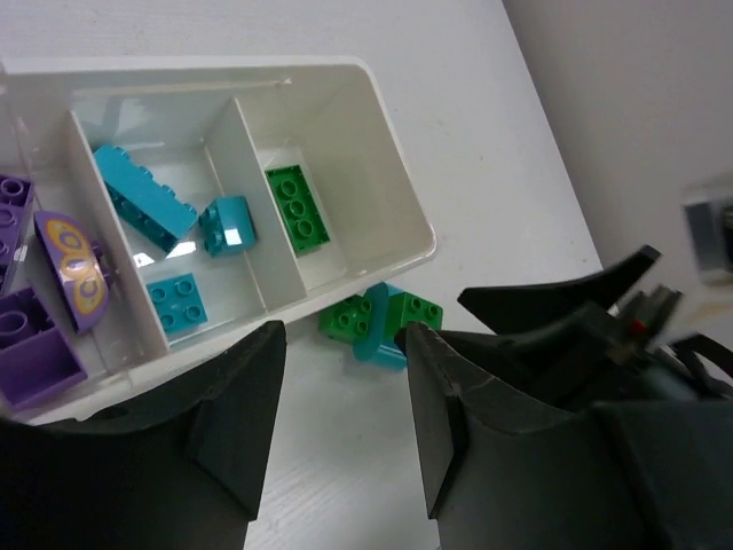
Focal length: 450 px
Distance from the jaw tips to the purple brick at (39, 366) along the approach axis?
In the gripper's forward direction, the gap from the tips to the purple brick at (39, 366) measures 1.5 centimetres.

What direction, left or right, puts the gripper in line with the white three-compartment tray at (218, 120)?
Relative to the gripper, the white three-compartment tray at (218, 120) is on the left.

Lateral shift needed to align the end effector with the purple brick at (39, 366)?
The off-center distance of the purple brick at (39, 366) from the gripper centerline is 14.3 centimetres to the left.

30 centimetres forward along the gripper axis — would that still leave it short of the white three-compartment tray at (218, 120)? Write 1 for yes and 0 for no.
0

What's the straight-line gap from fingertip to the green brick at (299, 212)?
Right now, the green brick at (299, 212) is 20.4 centimetres from the gripper tips.

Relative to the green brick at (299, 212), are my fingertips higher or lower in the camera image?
In the camera image, the fingertips appear lower than the green brick at (299, 212).

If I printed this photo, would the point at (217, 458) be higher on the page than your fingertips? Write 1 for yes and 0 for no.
0.

